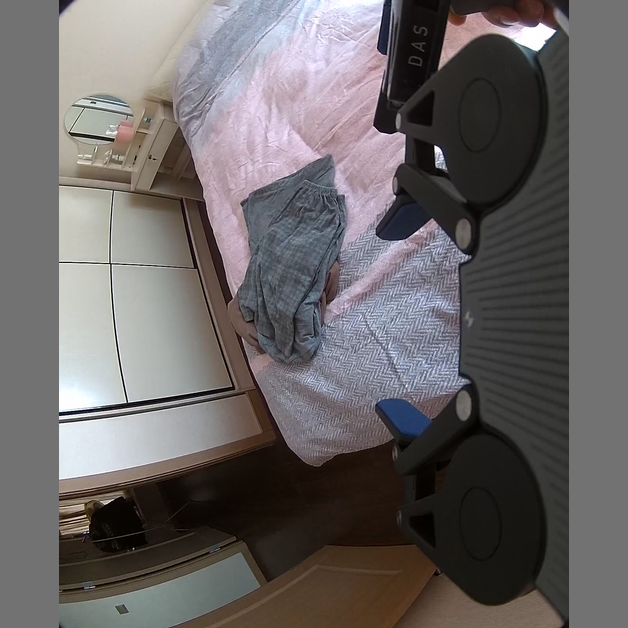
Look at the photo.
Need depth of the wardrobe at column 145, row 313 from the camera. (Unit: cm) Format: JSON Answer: {"result_cm": 142.1}
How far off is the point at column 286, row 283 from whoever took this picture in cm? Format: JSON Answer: {"result_cm": 58.7}
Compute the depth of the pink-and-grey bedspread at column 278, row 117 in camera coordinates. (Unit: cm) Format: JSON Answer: {"result_cm": 69.5}
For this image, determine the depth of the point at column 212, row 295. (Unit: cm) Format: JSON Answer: {"result_cm": 175.4}
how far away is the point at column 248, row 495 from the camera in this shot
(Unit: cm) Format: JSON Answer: {"result_cm": 181.2}
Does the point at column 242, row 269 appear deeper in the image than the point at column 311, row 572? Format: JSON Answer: {"result": false}
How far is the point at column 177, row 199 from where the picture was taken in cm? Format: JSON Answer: {"result_cm": 200.6}
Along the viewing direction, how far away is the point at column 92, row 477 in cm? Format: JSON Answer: {"result_cm": 83.3}
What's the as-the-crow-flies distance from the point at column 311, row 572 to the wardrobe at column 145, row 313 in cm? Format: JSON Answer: {"result_cm": 158.9}
